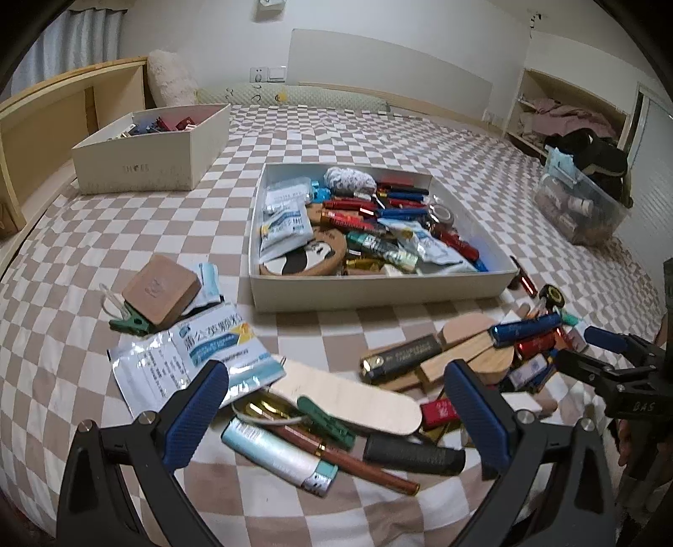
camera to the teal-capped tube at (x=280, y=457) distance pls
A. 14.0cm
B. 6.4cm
A. 14.0cm
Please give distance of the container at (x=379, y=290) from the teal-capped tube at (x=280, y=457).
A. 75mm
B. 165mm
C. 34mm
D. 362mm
B. 165mm
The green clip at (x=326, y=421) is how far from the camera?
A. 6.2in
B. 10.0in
A. 6.2in
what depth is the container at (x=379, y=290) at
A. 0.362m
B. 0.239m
B. 0.239m
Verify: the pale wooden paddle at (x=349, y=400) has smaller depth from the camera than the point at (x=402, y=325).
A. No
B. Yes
B. Yes
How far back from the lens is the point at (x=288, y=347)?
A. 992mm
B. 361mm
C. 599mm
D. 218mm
D. 218mm
